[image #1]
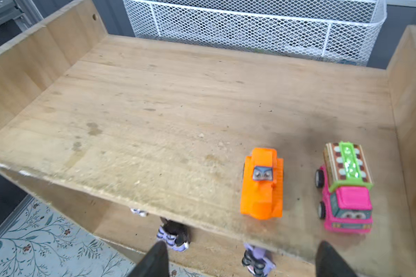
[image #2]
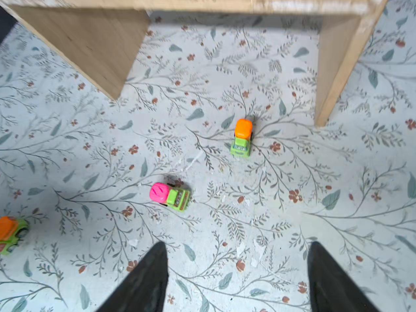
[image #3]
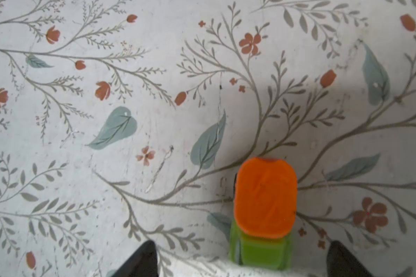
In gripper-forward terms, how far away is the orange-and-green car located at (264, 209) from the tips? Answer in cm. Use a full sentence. Moving straight along its axis, the tool tip reaches the level of the orange-and-green car located at (264, 209) after 0.5 centimetres.
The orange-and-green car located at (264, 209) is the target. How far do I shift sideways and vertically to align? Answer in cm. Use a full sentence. Pointing the fingers straight at the orange-and-green car located at (264, 209) calls for a shift of 1.0 centimetres right and 1.7 centimetres up.
